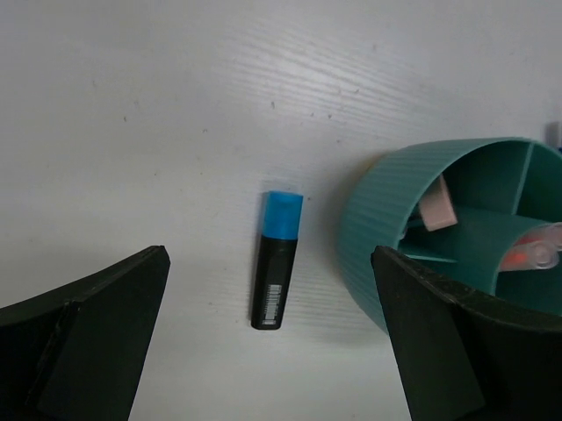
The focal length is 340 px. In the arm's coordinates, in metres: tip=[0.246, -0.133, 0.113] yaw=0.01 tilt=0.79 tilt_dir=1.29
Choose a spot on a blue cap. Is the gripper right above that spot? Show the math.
Blue cap: at (284, 206)
Spot straight below the gripper: (237, 218)
Gap right in the picture ~ 0.031 m
Gap up in the picture ~ 0.010 m
Picture right, in the arm's axes = (cos(yaw), sin(yaw)) = (cos(0.01), sin(0.01)) = (1.000, 0.010)
Picture up, in the arm's axes = (-sin(yaw), cos(yaw)) = (-0.010, 1.000)
Move = gap right * picture right + gap up * picture up = 0.031 * (1.000, 0.010) + 0.010 * (-0.010, 1.000) = (0.031, 0.010) m
Goal = tip + move = (0.246, -0.133) + (0.031, 0.010) = (0.277, -0.123) m
Length of the move = sqrt(0.031**2 + 0.010**2) = 0.033 m
Lined up (within 0.02 m)? 0.033 >= 0.02, so no
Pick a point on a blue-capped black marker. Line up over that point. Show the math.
Blue-capped black marker: at (279, 232)
Spot straight below the gripper: (237, 218)
Gap right in the picture ~ 0.028 m
Gap up in the picture ~ -0.009 m
Picture right, in the arm's axes = (cos(yaw), sin(yaw)) = (cos(0.01), sin(0.01)) = (1.000, 0.010)
Picture up, in the arm's axes = (-sin(yaw), cos(yaw)) = (-0.010, 1.000)
Move = gap right * picture right + gap up * picture up = 0.028 * (1.000, 0.010) + (-0.009) * (-0.010, 1.000) = (0.028, -0.009) m
Goal = tip + move = (0.246, -0.133) + (0.028, -0.009) = (0.274, -0.142) m
Length of the move = sqrt(0.028**2 + (-0.009)**2) = 0.029 m
Lined up to begin with (within 0.02 m)? 0.029 >= 0.02, so no
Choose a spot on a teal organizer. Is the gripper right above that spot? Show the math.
Teal organizer: at (504, 181)
Spot straight below the gripper: (237, 218)
Gap right in the picture ~ 0.146 m
Gap up in the picture ~ 0.028 m
Picture right, in the arm's axes = (cos(yaw), sin(yaw)) = (cos(0.01), sin(0.01)) = (1.000, 0.010)
Picture up, in the arm's axes = (-sin(yaw), cos(yaw)) = (-0.010, 1.000)
Move = gap right * picture right + gap up * picture up = 0.146 * (1.000, 0.010) + 0.028 * (-0.010, 1.000) = (0.146, 0.029) m
Goal = tip + move = (0.246, -0.133) + (0.146, 0.029) = (0.392, -0.104) m
Length of the move = sqrt(0.146**2 + 0.029**2) = 0.149 m
Lined up (within 0.02 m)? 0.149 >= 0.02, so no
